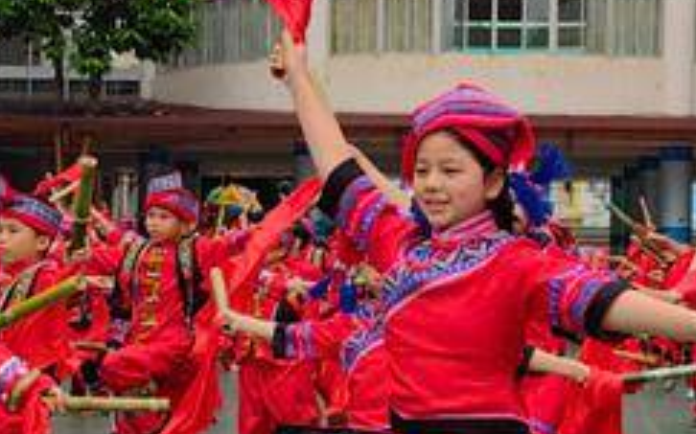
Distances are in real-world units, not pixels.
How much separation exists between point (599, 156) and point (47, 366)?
2688 cm

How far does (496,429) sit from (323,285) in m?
6.29

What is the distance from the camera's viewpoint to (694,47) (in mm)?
32068

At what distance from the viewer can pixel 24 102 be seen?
34.0m

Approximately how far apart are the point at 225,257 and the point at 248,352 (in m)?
1.05

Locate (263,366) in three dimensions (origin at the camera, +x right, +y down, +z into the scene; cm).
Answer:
(-54, 96, 1075)

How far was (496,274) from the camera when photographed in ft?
13.5

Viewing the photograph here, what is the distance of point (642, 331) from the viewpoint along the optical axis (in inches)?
151

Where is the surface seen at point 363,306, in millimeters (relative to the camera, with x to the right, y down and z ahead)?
(80, 452, 8537)

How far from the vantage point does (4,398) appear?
4625mm

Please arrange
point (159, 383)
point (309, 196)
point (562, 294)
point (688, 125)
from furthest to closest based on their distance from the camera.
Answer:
1. point (688, 125)
2. point (159, 383)
3. point (309, 196)
4. point (562, 294)

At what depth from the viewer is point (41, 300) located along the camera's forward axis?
409 centimetres

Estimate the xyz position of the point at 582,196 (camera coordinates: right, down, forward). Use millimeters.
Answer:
(5343, -451, 38642)

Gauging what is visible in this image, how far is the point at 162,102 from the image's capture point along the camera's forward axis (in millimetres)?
34727

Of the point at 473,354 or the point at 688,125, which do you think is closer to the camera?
the point at 473,354

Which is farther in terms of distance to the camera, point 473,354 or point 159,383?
point 159,383

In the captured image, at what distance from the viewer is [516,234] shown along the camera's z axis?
14.2 ft

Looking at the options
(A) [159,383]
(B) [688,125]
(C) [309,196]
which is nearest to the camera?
(C) [309,196]

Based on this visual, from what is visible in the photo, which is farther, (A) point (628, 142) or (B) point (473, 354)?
(A) point (628, 142)

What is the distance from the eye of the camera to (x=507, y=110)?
4208mm

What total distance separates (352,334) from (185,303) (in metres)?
2.63

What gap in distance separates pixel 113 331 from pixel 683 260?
11.5 feet

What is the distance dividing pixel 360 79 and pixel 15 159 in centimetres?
836
